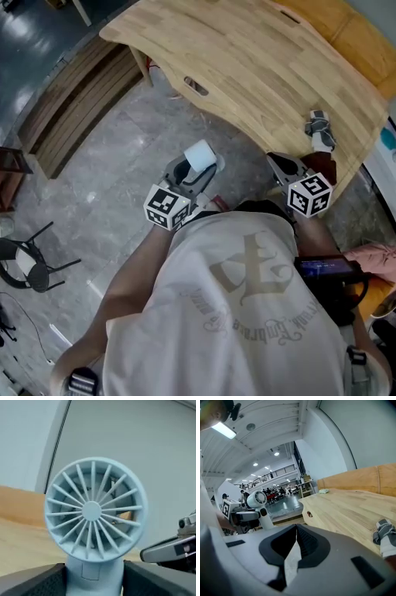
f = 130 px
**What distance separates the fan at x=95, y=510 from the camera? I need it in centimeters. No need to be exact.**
Roughly 9 cm from the viewpoint.

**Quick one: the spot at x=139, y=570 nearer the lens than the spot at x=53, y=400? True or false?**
true

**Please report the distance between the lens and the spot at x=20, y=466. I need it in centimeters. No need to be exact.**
Looks like 103 cm.

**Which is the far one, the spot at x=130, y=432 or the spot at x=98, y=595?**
The spot at x=130, y=432 is the farther one.

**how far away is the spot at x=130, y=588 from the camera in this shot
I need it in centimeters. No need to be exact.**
The depth is 10 cm.

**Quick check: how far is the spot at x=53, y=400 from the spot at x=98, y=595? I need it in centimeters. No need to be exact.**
151 cm or so.

